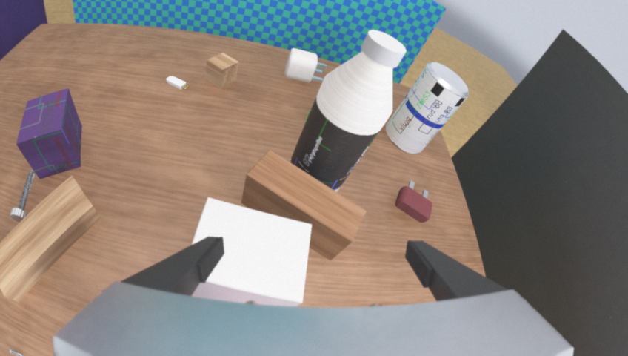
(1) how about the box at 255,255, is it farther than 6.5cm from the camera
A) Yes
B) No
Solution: A
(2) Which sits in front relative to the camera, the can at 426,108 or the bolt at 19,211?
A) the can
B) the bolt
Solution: B
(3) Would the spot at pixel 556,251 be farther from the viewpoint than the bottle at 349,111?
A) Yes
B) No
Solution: A
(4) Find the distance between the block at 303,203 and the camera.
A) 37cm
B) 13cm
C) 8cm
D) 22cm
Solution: D
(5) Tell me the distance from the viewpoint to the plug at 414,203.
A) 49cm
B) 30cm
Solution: B
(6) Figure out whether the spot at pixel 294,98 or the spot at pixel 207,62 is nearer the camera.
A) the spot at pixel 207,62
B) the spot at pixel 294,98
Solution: A
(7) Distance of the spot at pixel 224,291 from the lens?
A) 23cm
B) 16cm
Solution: B
